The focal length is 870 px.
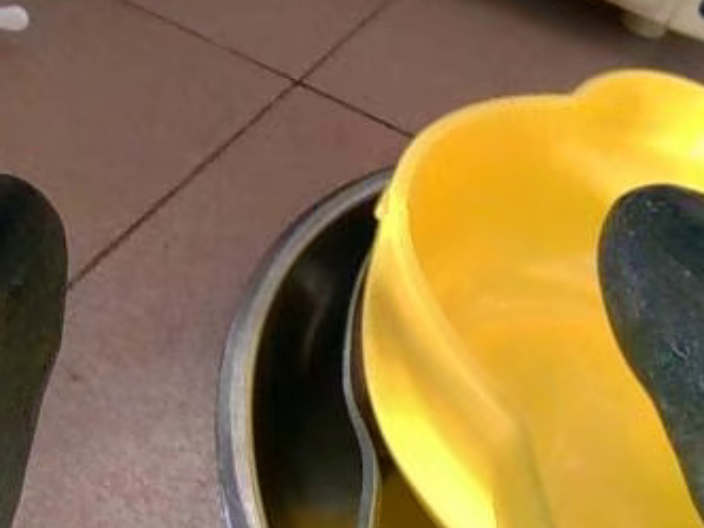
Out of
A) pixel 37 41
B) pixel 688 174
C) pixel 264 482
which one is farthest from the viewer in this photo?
pixel 37 41

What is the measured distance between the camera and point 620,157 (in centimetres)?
19.6

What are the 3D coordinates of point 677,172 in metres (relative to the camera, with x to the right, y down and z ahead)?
(0.073, -0.021, 0.196)

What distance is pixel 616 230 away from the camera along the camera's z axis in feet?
0.343

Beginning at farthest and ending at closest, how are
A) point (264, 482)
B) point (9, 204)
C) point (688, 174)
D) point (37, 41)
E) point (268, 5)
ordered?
point (268, 5) → point (37, 41) → point (688, 174) → point (264, 482) → point (9, 204)

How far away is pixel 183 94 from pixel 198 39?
3.1 cm

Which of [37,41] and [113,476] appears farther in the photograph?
[37,41]

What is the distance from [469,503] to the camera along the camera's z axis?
0.126 meters

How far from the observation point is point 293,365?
16.2 centimetres

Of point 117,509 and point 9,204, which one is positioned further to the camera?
point 117,509

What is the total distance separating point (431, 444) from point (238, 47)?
0.177 metres

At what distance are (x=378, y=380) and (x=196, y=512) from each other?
0.154 feet

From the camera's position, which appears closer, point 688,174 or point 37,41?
point 688,174

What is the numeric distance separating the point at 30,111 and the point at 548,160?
13.7cm

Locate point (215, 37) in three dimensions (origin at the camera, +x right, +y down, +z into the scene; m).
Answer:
(-0.045, -0.074, 0.271)

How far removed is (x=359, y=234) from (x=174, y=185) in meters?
0.060

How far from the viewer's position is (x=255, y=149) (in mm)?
237

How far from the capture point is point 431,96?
28.0 cm

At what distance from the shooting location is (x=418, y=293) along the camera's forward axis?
0.429 feet

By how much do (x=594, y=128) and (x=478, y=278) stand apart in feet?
0.145

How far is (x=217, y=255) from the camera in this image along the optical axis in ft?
0.673

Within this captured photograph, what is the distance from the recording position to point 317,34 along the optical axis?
0.288 m

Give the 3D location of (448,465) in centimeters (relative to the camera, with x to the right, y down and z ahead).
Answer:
(1.4, 2.9, 12.8)
